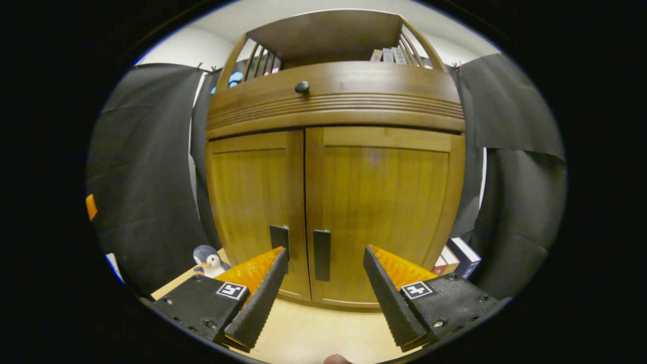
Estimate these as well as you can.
(1) What's the distance from my viewpoint to the spot at <361, 95> (mm)?
Solution: ~214 mm
(2) Which lies at the greater depth: the spot at <378, 283> or the spot at <343, 84>?
Solution: The spot at <343, 84>
(3) How far would I have to move to get from the spot at <378, 283> to the spot at <206, 124> in a straight line (mm)?
Solution: ~439 mm
(4) What's the z-distance of the spot at <418, 187> from the camera (mm)?
Solution: ~222 mm
(5) Let me know the depth of the spot at <395, 148>. In mm, please.
Solution: ~219 mm
(6) Please report the distance between the lens and the spot at <206, 124>. In mm, please.
Solution: ~282 mm
(7) I'd like the distance from the camera to the spot at <255, 123>. In mm, please.
Solution: ~257 mm
